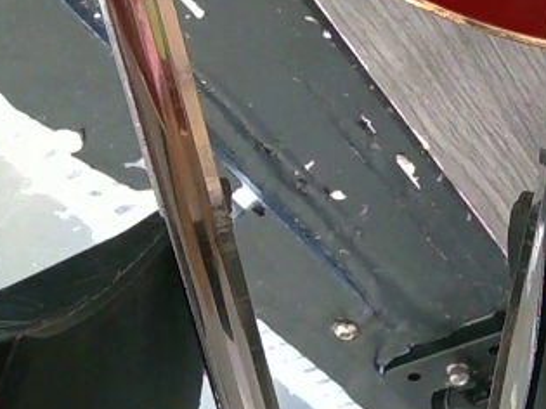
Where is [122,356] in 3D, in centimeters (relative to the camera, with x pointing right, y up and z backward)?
(-2.0, -2.0, -9.7)

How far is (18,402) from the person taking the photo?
0.235 feet

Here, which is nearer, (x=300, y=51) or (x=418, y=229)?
(x=300, y=51)

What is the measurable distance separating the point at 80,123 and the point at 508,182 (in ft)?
0.489

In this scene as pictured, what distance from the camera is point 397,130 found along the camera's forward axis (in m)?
0.225

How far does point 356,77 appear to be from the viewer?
213 millimetres

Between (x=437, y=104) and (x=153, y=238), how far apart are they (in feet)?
0.424

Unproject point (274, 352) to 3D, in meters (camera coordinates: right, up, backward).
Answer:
(0.002, -0.066, -0.319)

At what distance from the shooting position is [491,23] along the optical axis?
6.40 inches

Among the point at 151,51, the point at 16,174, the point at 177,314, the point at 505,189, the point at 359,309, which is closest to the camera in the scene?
the point at 151,51

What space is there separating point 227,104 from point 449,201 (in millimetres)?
87

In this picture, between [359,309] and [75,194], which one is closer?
[75,194]

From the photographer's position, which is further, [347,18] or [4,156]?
[4,156]

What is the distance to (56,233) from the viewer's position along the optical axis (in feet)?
0.917

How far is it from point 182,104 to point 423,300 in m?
0.211

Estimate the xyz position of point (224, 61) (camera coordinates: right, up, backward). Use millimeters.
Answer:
(-15, 45, -215)

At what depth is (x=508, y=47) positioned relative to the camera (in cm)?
19.6

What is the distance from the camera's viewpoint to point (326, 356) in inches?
12.35

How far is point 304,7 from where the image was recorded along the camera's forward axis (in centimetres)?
19.8

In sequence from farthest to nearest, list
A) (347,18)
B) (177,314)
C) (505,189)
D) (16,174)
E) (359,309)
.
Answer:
(359,309), (16,174), (505,189), (347,18), (177,314)

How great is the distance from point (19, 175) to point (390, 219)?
0.135 meters

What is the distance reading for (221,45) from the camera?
0.694 feet

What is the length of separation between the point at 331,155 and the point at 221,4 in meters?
0.066
